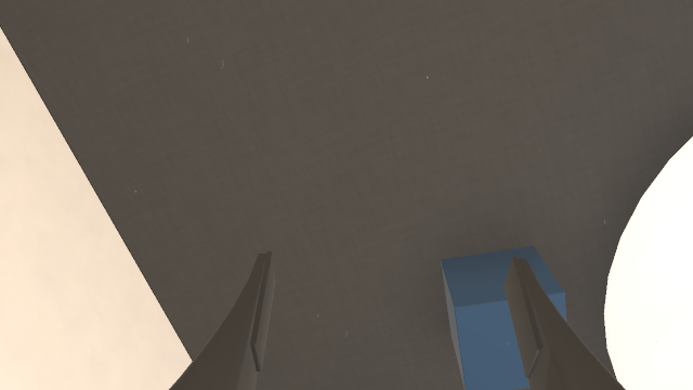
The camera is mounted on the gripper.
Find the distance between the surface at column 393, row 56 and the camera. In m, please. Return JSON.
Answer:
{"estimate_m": 0.267}
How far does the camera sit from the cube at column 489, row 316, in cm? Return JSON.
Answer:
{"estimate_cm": 25.5}
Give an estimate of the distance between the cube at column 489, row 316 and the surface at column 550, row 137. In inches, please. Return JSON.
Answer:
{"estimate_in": 3.8}
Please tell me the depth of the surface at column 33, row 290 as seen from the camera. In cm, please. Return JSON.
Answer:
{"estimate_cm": 70.1}
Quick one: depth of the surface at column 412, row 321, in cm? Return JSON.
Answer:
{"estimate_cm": 31.7}
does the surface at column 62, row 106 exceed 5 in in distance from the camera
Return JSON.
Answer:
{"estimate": true}
